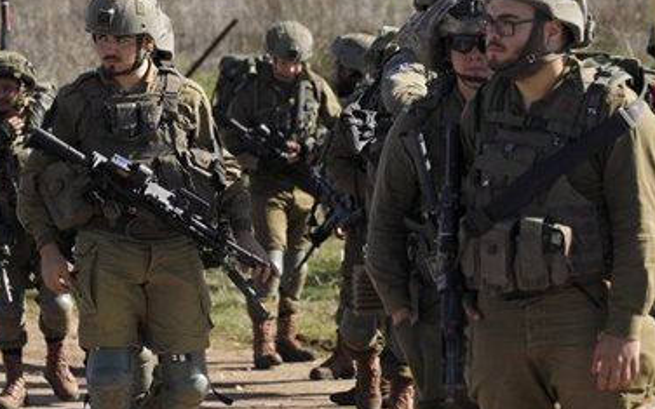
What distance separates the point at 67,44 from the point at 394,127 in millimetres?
31540

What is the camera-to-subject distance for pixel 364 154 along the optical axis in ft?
63.4

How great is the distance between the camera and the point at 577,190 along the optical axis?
11601 mm

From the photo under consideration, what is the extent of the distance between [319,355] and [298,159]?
1878 millimetres

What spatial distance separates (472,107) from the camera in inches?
482

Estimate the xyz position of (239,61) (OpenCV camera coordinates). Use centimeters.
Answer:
(-53, -87, 2478)

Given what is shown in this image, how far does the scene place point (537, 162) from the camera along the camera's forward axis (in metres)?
11.6

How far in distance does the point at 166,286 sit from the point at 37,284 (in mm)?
7376

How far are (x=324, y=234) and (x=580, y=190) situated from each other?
12.3 metres

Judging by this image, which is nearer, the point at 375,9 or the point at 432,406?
the point at 432,406

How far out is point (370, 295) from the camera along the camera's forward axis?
60.2ft

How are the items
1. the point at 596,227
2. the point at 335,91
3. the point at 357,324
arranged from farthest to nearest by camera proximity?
the point at 335,91 > the point at 357,324 > the point at 596,227

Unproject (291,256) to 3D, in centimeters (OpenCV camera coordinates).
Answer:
(-22, 32, 2510)

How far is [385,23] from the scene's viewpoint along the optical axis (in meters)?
46.0

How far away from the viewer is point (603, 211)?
459 inches

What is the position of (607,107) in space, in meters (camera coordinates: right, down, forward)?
(0.79, -0.28, 11.58)

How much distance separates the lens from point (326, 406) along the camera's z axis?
2213 centimetres

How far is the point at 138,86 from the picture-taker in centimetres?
1571

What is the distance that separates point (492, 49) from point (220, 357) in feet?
46.8

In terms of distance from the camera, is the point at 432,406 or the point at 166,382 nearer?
the point at 432,406

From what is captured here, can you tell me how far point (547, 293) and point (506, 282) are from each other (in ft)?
0.46

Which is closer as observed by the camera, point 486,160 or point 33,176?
point 486,160

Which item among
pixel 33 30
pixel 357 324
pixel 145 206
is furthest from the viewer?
pixel 33 30
